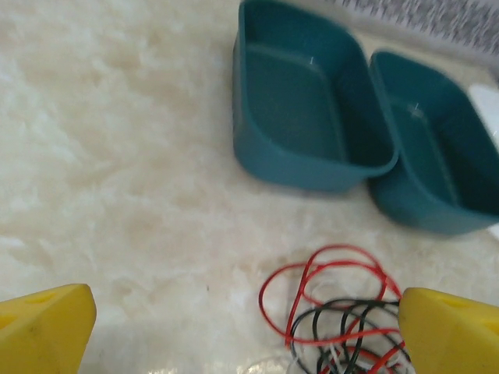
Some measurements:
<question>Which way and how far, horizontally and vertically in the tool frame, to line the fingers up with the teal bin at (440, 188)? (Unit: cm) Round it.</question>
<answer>25 cm right and 10 cm down</answer>
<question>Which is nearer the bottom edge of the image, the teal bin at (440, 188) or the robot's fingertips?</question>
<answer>the robot's fingertips</answer>
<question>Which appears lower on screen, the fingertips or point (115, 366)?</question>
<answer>point (115, 366)</answer>
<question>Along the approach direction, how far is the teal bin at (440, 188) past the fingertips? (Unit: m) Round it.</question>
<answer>0.29 m</answer>
